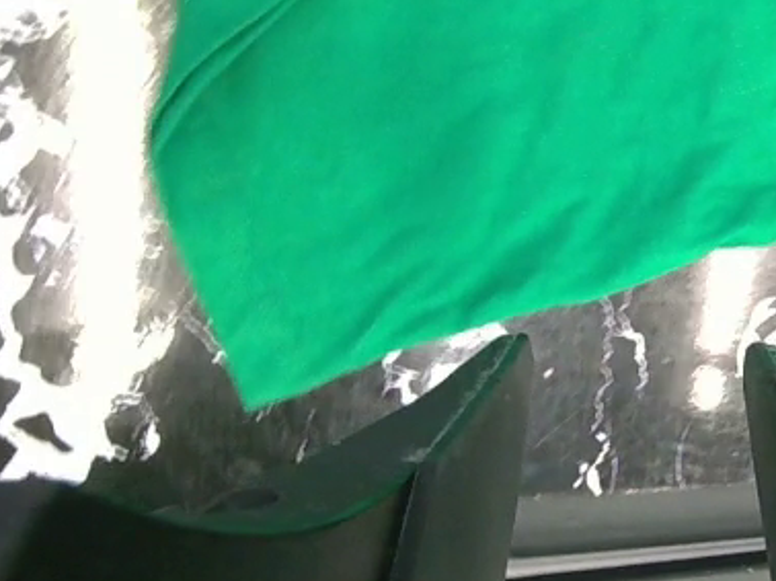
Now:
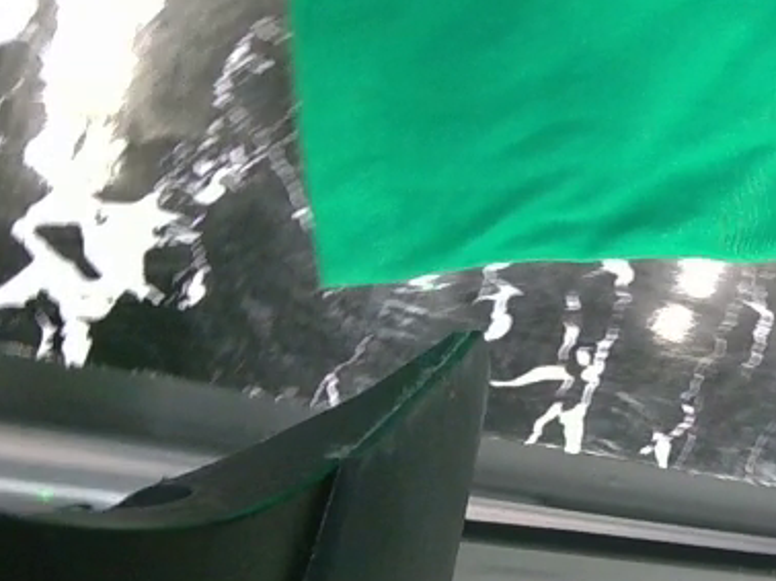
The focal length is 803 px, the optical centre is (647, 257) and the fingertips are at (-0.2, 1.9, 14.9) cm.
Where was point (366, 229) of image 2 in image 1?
[271, 353]
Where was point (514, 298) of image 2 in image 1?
[413, 380]
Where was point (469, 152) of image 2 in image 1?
[336, 273]
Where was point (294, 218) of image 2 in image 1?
[214, 363]
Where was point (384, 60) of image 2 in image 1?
[246, 222]
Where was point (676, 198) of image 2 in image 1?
[518, 263]
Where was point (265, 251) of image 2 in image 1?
[199, 396]
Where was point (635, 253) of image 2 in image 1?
[500, 316]
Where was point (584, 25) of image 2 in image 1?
[394, 152]
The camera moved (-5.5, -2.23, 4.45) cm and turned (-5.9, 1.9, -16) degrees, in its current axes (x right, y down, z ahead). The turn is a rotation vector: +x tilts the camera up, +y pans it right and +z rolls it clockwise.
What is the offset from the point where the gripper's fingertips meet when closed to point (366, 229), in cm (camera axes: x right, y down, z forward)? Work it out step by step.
Match in image 1: (271, 353)
Lens distortion: small
Corrected for the turn = (271, 353) rotated by (5.9, -1.9, 16) degrees = (238, 159)
Parallax in x = 238 - 366 = -128 px
Pixels from centre = 238 - 647 = -409 px
Depth = (focal length · move right - pixels from centre · move ahead) / parallax = (803 · (-5.5) - (-409) · 4.45) / (-128) = (-4416.5 - (-1820.05)) / (-128) = -2596.45 / (-128) = 20.3 cm
Right of the camera = (x - centre x) · depth / focal length = (366 - 647) · 20.3 / 803 = -7.1 cm
Down from the camera = (y - centre y) · depth / focal length = (229 - 257) · 20.3 / 803 = -0.7 cm
From the fingertips = (right, down, depth) - fingertips = (-7.1, -0.7, 20.3) - (-0.2, 1.9, 14.9) = (-6.9, -2.6, 5.4) cm
If I closed now, would that point be between the fingertips? no
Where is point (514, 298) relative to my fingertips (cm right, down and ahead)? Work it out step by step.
Match in image 1: (413, 380)
Lens distortion: small
Corrected for the turn = (413, 380) rotated by (5.9, -1.9, 16) degrees = (372, 225)
Parallax in x = 372 - 514 = -142 px
Pixels from centre = 372 - 647 = -275 px
Depth = (focal length · move right - pixels from centre · move ahead) / parallax = (803 · (-5.5) - (-275) · 4.45) / (-142) = (-4416.5 - (-1223.75)) / (-142) = -3192.75 / (-142) = 22.5 cm
Right of the camera = (x - centre x) · depth / focal length = (514 - 647) · 22.5 / 803 = -3.7 cm
Down from the camera = (y - centre y) · depth / focal length = (298 - 257) · 22.5 / 803 = 1.1 cm
From the fingertips = (right, down, depth) - fingertips = (-3.7, 1.1, 22.5) - (-0.2, 1.9, 14.9) = (-3.5, -0.8, 7.6) cm
If I closed now, would that point be between the fingertips? no
